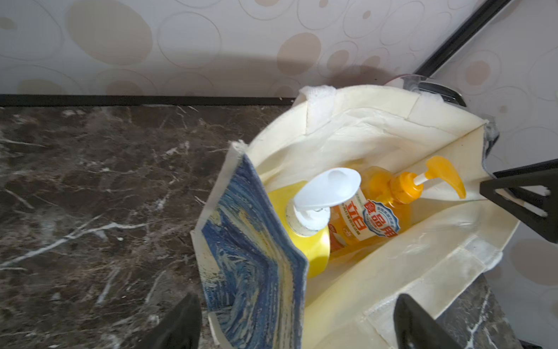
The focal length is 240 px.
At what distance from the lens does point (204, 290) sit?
1.173 feet

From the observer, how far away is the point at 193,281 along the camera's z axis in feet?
1.191

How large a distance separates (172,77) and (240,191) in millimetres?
397

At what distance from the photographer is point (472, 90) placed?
1.973ft

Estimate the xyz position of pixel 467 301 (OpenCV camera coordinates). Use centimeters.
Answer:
(44.1, 27.7, 52.1)

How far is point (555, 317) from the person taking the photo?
0.510m

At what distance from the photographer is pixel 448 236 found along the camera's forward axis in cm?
24.8

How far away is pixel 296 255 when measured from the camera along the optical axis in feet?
0.440

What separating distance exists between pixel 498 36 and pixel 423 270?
656 mm

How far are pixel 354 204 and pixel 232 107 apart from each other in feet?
1.088

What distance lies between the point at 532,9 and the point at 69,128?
93.3 centimetres

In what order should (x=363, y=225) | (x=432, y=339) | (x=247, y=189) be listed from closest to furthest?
1. (x=432, y=339)
2. (x=247, y=189)
3. (x=363, y=225)

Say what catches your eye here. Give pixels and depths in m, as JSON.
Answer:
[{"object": "white pump", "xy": [328, 189], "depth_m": 0.155}]

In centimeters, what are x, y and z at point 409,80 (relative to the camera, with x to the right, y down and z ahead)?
(26.7, -17.9, 46.3)

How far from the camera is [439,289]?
0.651ft

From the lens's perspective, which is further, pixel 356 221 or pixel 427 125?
pixel 356 221

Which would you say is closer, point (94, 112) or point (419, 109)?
point (419, 109)

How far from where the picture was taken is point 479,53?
0.577 metres
